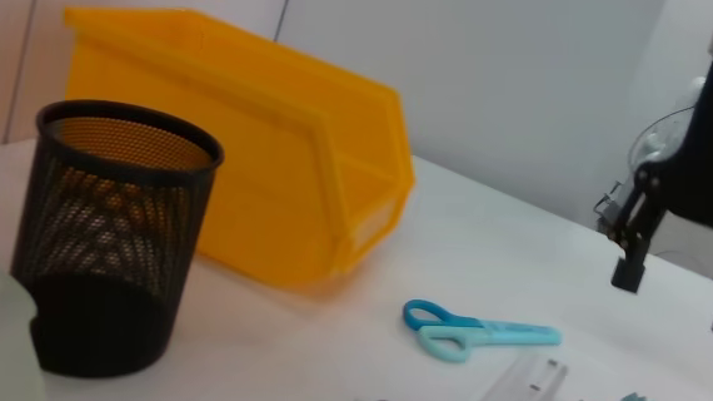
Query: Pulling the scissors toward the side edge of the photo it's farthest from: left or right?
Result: left
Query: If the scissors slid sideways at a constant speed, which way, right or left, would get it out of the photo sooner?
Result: right
